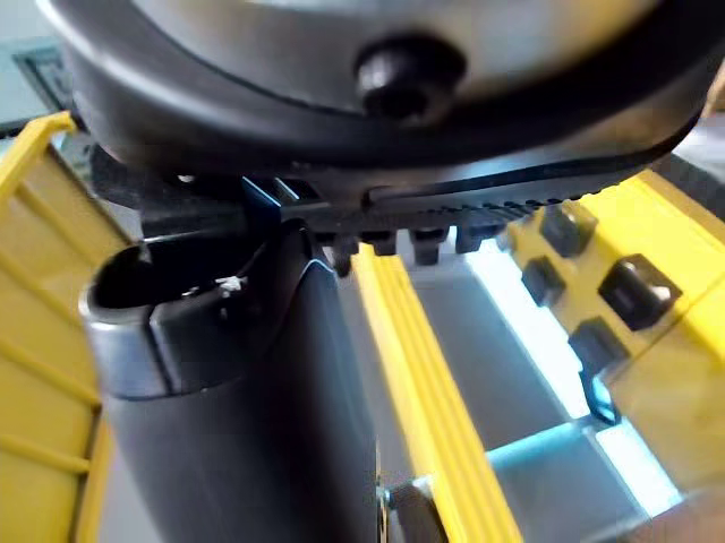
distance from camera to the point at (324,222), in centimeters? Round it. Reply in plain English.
The distance from the camera to the point at (324,222) is 9 cm.
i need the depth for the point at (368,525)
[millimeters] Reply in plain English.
The point at (368,525) is at a depth of 83 mm.
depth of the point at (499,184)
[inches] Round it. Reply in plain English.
The point at (499,184) is at a depth of 3 in.
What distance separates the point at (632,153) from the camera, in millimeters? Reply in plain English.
In this image, the depth of the point at (632,153) is roughly 63 mm.
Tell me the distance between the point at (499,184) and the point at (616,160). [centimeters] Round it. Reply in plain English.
The actual distance between the point at (499,184) and the point at (616,160) is close to 2 cm.
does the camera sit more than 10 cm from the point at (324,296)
Nope.
